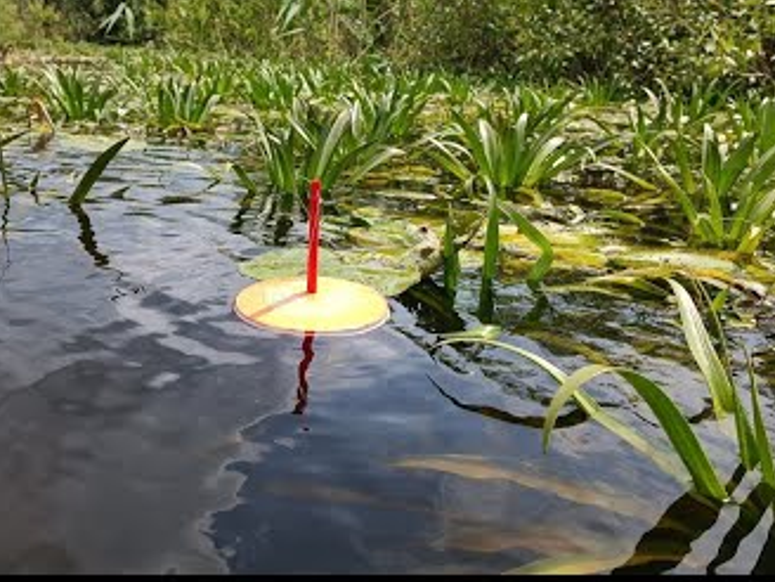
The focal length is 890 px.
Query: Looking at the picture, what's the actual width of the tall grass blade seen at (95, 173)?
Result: 18 mm
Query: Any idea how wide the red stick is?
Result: 9 mm
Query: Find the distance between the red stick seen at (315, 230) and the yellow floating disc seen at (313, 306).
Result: 76 mm
